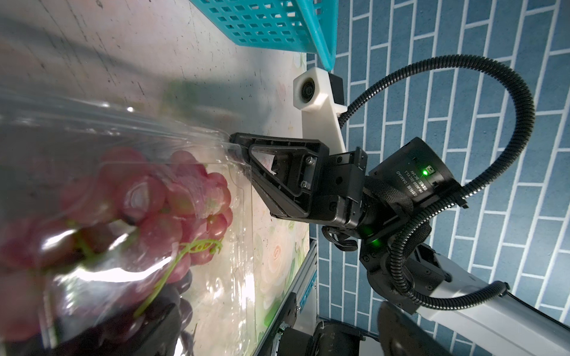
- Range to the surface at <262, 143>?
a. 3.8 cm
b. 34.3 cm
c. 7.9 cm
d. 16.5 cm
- d
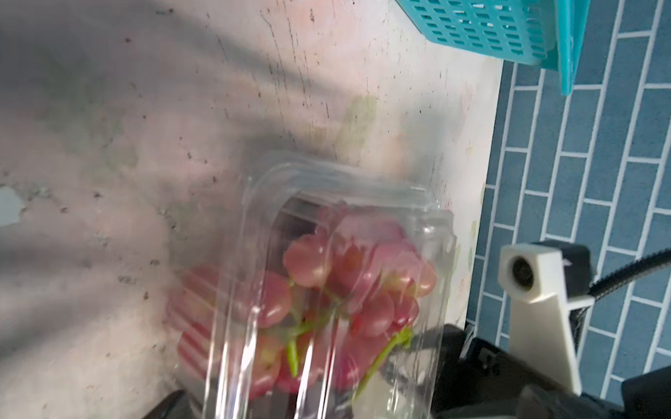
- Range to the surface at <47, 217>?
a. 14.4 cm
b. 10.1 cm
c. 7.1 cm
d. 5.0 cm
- b
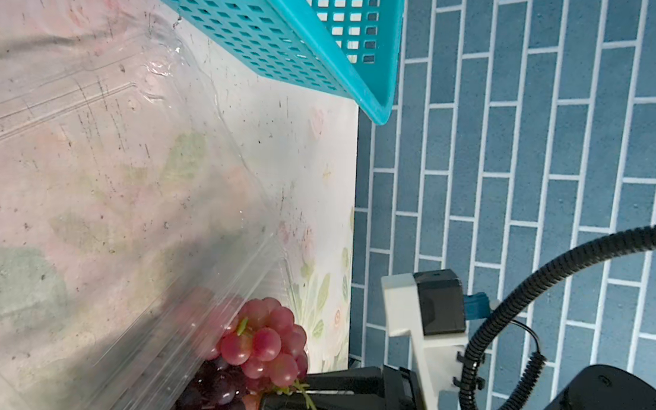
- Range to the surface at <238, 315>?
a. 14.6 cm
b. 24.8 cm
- b
